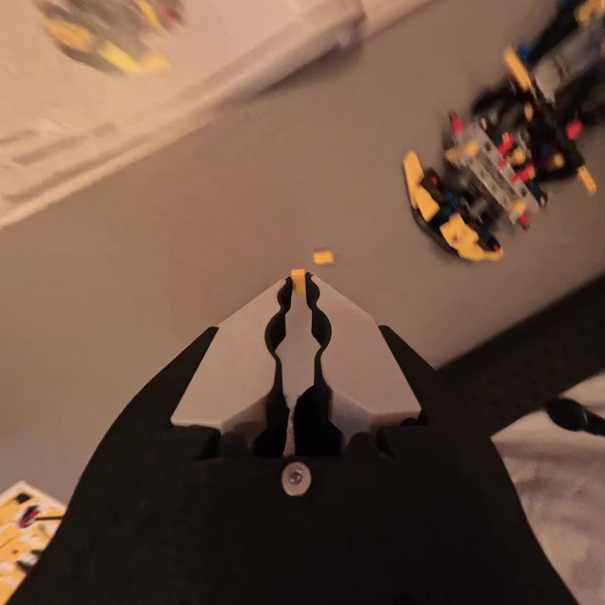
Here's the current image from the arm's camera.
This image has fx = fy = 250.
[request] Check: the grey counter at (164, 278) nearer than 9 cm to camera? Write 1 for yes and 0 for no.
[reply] 0
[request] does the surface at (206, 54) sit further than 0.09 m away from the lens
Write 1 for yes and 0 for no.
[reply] 1
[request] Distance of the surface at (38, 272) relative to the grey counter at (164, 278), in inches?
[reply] The distance is about 3.0 in.
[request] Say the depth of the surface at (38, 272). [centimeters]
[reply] The depth is 16.8 cm.
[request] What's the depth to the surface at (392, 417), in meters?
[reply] 0.065 m.
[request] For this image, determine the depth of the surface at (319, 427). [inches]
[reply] Its depth is about 8.7 in.
